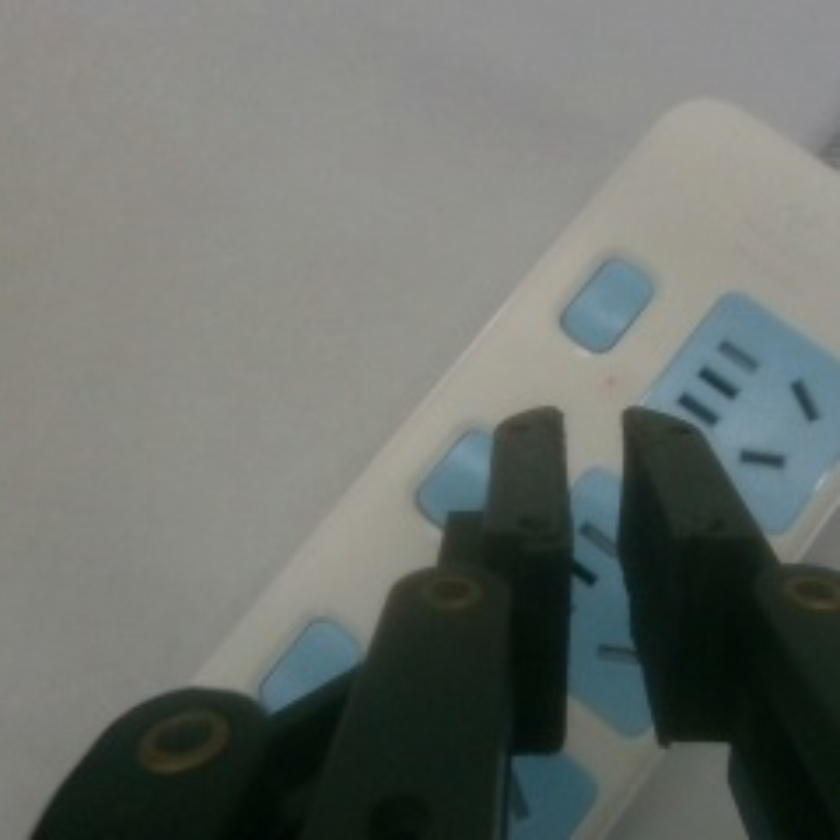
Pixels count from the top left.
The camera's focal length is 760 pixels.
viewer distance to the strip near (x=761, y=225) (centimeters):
15
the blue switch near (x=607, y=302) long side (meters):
0.02
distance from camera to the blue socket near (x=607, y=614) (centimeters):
13
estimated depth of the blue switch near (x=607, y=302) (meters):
0.14
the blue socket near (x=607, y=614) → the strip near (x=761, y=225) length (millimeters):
79
